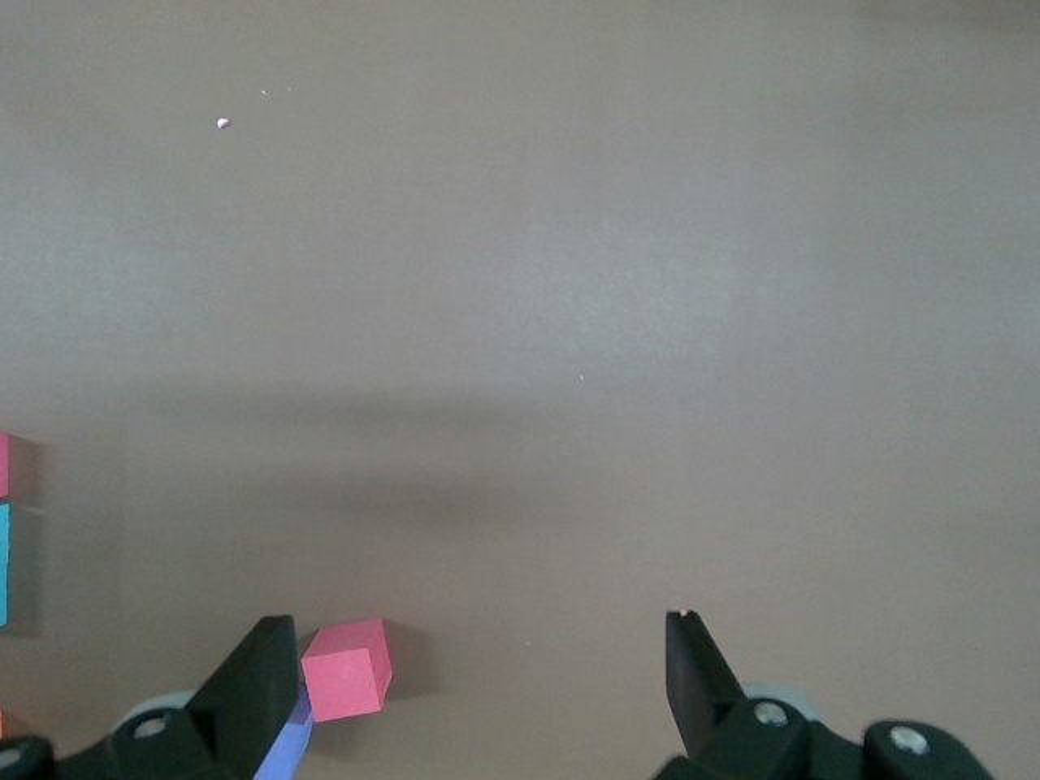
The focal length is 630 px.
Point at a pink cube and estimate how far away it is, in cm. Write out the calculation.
Position in the image: (348, 673)
Opposite edges: (339, 624), (355, 713)
Size in the image = √((355 - 339)² + (713 - 624)²) = 90 px
Actual size ≈ 8.0 cm
Depth = focal length × actual size / size in the image = 630 × 8.0 / 90 = 56.0 cm
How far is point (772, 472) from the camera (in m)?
0.58
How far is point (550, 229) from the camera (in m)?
0.56
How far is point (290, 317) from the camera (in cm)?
57.2
